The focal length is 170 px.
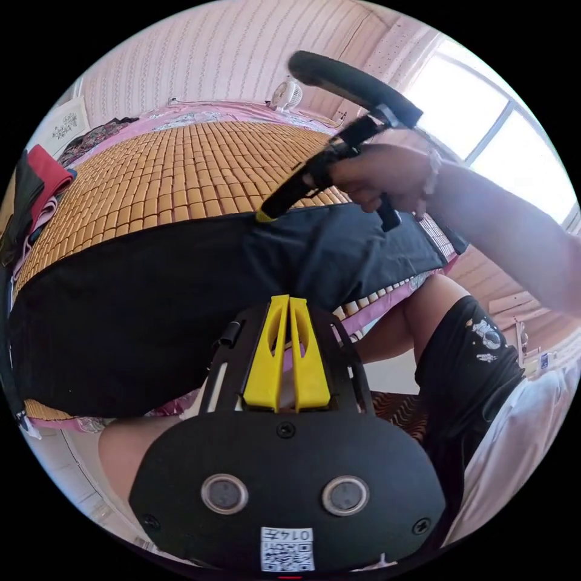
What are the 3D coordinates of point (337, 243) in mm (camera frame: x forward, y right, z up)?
(244, 67, 80)

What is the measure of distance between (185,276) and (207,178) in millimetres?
206

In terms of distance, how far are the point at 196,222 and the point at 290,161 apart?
310 millimetres

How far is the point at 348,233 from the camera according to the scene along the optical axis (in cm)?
26.3

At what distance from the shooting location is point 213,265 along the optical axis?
0.175 metres

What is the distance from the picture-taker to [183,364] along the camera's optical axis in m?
0.131

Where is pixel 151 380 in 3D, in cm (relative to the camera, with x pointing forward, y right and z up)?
(11.4, -13.2, -7.9)

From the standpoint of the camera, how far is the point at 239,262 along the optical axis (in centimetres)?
18.6

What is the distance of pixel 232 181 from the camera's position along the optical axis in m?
0.246

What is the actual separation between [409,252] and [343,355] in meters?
0.353

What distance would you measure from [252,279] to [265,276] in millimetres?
17

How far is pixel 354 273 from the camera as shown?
23.3 centimetres

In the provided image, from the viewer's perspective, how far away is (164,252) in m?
0.159

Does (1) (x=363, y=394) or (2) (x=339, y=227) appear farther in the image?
(2) (x=339, y=227)

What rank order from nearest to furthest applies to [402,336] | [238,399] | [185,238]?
[238,399], [185,238], [402,336]

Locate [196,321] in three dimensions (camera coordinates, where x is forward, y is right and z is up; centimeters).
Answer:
(14.8, -9.2, -2.3)

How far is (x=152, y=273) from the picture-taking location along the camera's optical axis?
0.480ft

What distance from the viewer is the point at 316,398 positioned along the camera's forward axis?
0.200 ft

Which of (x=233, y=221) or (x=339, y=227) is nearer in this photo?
(x=233, y=221)

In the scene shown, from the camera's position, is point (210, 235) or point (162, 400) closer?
point (162, 400)

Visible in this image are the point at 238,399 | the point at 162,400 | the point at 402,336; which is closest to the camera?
the point at 238,399

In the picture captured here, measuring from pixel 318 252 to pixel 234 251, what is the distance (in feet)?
0.361

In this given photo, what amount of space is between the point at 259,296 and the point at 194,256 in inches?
3.48
